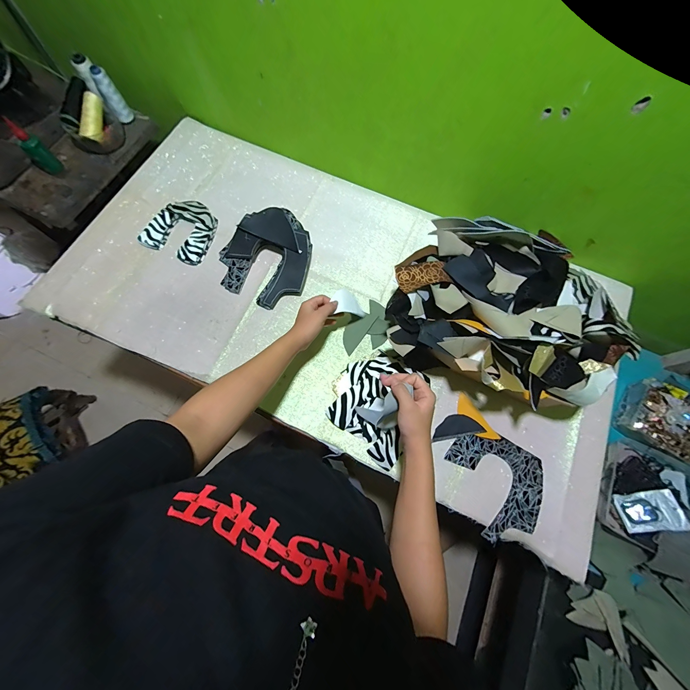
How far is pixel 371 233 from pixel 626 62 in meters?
0.455

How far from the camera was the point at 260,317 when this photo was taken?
62.8 centimetres

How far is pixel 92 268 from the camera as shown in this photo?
0.645 m

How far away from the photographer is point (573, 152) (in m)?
0.491

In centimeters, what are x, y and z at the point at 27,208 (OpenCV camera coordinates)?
(-78.6, -33.8, 71.9)

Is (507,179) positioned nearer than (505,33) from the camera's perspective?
No

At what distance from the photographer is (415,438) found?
1.300ft

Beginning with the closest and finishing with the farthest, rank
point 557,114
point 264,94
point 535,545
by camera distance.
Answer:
point 557,114
point 535,545
point 264,94

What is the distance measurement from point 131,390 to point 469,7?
5.499ft

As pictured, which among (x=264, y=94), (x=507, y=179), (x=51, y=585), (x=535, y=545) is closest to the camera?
(x=51, y=585)

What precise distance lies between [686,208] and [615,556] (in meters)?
0.675

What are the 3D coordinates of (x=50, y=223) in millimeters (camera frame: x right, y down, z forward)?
(-710, -294, 702)

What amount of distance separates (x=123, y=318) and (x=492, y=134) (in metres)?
0.811

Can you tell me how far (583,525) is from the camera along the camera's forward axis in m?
0.514

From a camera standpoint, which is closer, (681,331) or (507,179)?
(507,179)

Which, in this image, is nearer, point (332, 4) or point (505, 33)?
point (505, 33)

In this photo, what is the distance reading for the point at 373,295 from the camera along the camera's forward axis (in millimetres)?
659

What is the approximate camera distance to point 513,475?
1.792ft

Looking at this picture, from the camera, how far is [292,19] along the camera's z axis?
1.630ft

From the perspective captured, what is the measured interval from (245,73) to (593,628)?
4.348 feet

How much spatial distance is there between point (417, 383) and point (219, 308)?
1.488 ft

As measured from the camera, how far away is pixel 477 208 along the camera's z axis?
0.652m

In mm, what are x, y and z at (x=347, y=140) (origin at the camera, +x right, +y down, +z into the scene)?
(5, -469, 666)
